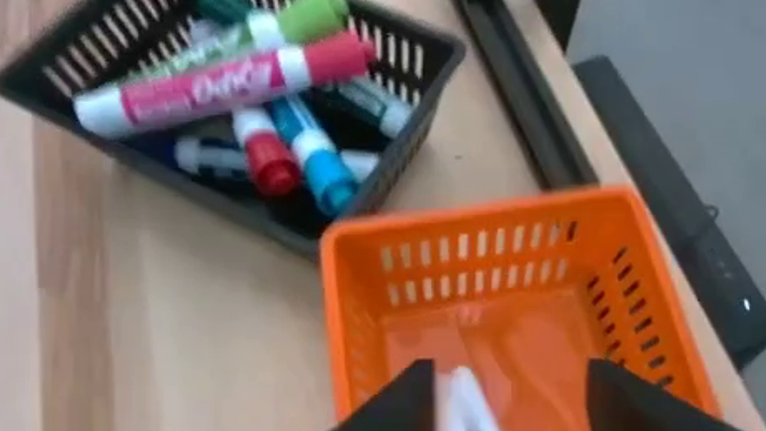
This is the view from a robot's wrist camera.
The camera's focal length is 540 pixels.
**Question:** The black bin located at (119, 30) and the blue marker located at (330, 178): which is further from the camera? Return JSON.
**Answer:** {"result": "black bin"}

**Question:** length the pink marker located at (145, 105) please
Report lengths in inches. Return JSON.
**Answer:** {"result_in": 4.6}

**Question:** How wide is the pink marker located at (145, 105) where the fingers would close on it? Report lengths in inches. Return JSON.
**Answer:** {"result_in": 0.7}

